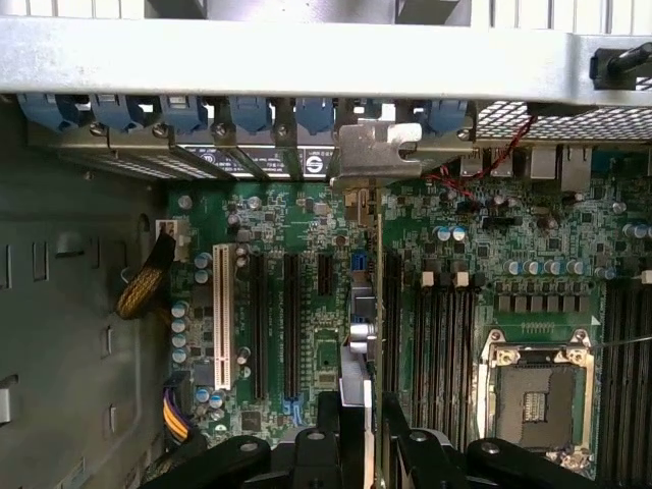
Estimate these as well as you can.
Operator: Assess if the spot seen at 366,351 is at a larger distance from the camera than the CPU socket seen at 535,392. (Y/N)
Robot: N
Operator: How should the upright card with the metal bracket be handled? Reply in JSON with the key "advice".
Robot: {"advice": "Hold it by its edges or bracket and keep it straight, without touching the contacts."}
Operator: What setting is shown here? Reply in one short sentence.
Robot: It is the inside of an open metal computer case.
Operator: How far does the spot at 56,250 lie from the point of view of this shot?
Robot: The spot at 56,250 sits about 14.8 centimetres away.
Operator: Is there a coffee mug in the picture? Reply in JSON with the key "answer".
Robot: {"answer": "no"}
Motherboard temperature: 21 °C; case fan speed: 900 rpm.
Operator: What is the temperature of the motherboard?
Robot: 21 °C
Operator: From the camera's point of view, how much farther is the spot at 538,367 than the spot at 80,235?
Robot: The spot at 538,367 is 8.8 centimetres farther back.
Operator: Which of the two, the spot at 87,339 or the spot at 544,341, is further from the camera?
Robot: I think the spot at 544,341.
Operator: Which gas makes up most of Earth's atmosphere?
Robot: Nitrogen
